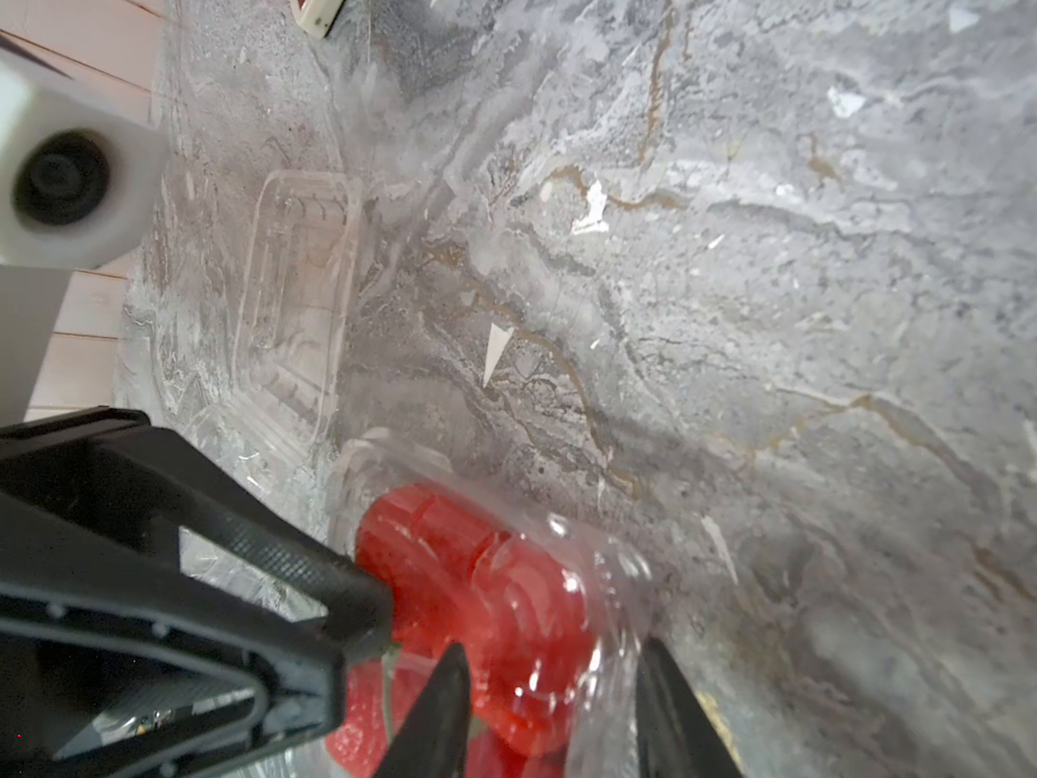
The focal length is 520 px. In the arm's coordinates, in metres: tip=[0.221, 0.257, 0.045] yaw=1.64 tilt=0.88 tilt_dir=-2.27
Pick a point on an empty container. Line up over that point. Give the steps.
Empty container: pixel (298, 294)
Spot straight below the gripper: (658, 623)
Offset right in the picture ≈ -0.197 m
Offset up in the picture ≈ 0.103 m
Picture right, in the arm's axes = (cos(yaw), sin(yaw)) = (cos(1.64), sin(1.64)) = (-0.069, 0.998)
Picture up, in the arm's axes = (-sin(yaw), cos(yaw)) = (-0.998, -0.069)
Move = offset right * picture right + offset up * picture up = -0.197 * (-0.069, 0.998) + 0.103 * (-0.998, -0.069) = (-0.089, -0.204) m
New position = tip + move = (0.221, 0.257) + (-0.089, -0.204) = (0.132, 0.053) m
Length of the move = sqrt((-0.089)^2 + (-0.204)^2) = 0.223 m
Lined up before the move (within 0.02 m)? 0.223 >= 0.02, so no
